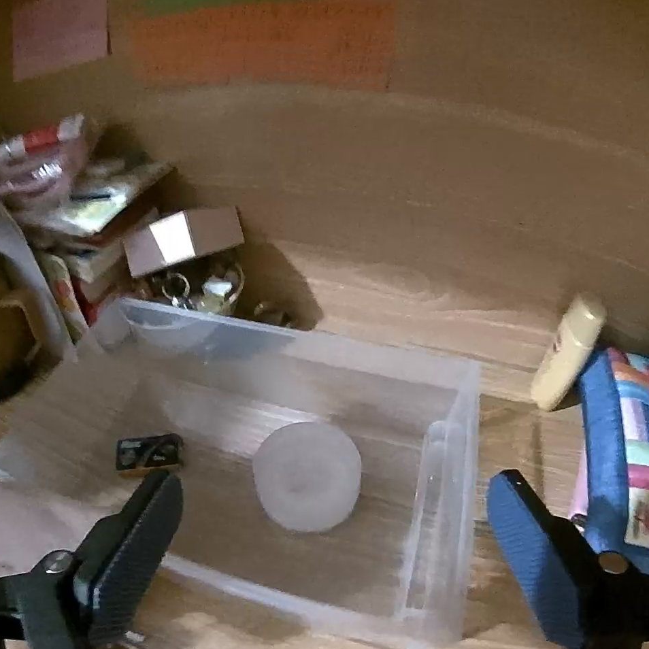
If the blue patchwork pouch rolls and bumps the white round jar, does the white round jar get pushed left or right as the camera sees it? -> Left
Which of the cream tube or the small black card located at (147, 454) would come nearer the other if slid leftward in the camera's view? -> The cream tube
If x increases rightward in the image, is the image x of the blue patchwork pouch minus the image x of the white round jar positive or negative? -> Positive
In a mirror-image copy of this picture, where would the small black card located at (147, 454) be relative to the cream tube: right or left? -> Right
